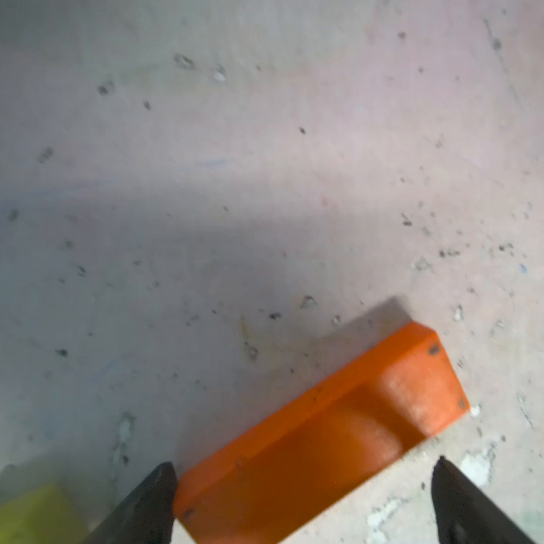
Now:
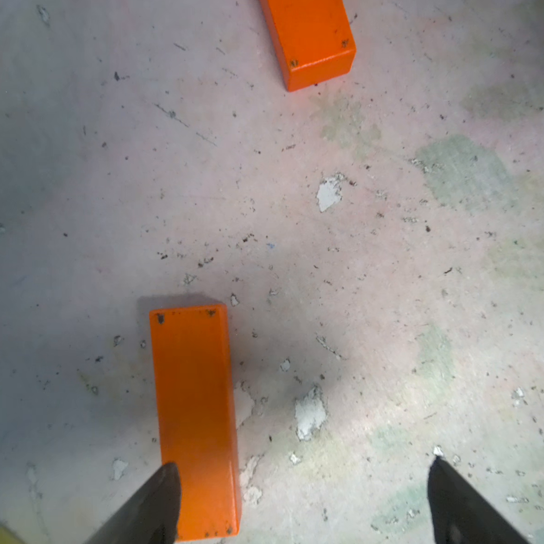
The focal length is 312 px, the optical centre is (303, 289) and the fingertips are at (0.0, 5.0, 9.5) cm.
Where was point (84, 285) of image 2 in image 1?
[296, 212]
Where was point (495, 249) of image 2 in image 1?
out of view
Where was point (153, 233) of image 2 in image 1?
[408, 186]
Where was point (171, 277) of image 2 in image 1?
[403, 253]
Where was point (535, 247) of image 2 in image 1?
out of view
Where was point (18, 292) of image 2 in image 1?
[206, 178]
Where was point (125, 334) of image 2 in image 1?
[320, 299]
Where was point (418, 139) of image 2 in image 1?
out of view
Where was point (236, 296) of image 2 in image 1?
[462, 310]
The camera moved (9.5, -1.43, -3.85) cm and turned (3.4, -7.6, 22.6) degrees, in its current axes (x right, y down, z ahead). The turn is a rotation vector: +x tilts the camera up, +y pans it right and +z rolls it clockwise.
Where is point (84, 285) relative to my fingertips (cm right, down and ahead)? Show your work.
Match in image 1: (296, 212)
Lens distortion: small
Without the rotation = (296, 212) rotated by (-3.4, 7.6, -22.6) degrees = (311, 231)
Disparity in x = 311 - 84 = 227 px
Pixels from centre = 311 - 303 = 8 px
Depth = (focal length × move right - pixels from centre × move ahead) / disparity = (312 × 9.5 - 8 × (-3.85)) / 227 = (2964 - (-30.8)) / 227 = 2994.8 / 227 = 13.2 cm
Right of the camera = (x - centre x) × depth / focal length = (84 - 303) × 13.2 / 312 = -9.3 cm
Down from the camera = (y - centre y) × depth / focal length = (285 - 289) × 13.2 / 312 = -0.2 cm
From the fingertips = (right, down, depth) - fingertips = (-9.3, -0.2, 13.2) - (0.0, 5.0, 9.5) = (-9.3, -5.2, 3.7) cm
If I closed now, would that point be between the fingertips? no
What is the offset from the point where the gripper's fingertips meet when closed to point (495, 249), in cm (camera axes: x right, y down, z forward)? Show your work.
Match in image 1: out of view, so can't triangulate
Depth by eye ≈ 14.3 cm
Right of the camera = (x - centre x) × depth / focal length = (495 - 303) × 14.3 / 312 = 8.8 cm
Down from the camera = (y - centre y) × depth / focal length = (249 - 289) × 14.3 / 312 = -1.8 cm
From the fingertips = (right, down, depth) - fingertips = (8.8, -1.8, 14.3) - (0.0, 5.0, 9.5) = (8.8, -6.8, 4.8) cm
If I closed now, would that point be between the fingertips? no
